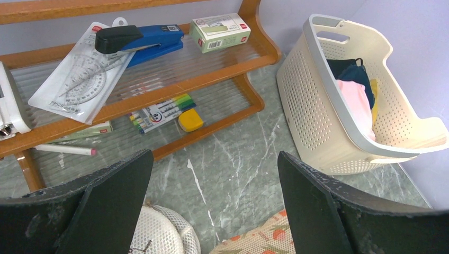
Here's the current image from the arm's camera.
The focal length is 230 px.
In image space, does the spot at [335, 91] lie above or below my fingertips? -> above
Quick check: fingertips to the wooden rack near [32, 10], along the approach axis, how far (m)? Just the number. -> 0.128
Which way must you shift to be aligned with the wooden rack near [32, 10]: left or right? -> left
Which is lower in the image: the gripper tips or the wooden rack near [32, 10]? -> the gripper tips
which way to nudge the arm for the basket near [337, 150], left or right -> right
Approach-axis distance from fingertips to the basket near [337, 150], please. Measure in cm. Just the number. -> 17.8
